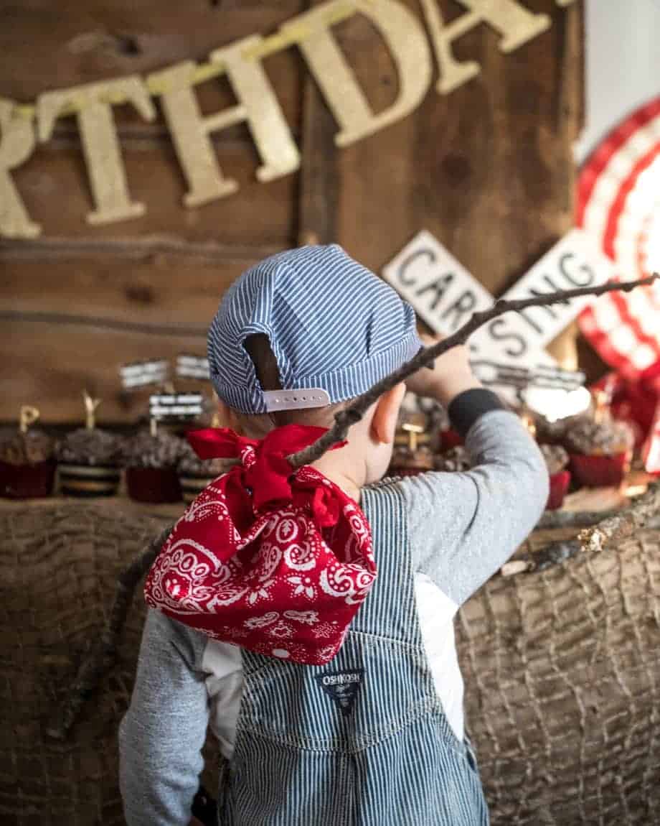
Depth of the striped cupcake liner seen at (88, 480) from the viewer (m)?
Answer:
The camera is 1.618 metres from the striped cupcake liner seen at (88, 480).
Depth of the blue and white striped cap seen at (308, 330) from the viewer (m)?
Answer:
The camera is 1.060 metres from the blue and white striped cap seen at (308, 330).
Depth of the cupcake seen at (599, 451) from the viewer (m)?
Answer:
The camera is 1.586 metres from the cupcake seen at (599, 451).
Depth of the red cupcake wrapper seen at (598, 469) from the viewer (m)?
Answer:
The camera is 1.590 metres from the red cupcake wrapper seen at (598, 469).
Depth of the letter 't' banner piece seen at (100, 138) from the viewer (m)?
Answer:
The camera is 1.810 metres from the letter 't' banner piece seen at (100, 138).
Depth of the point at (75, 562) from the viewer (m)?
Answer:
The camera is 1.438 metres from the point at (75, 562).
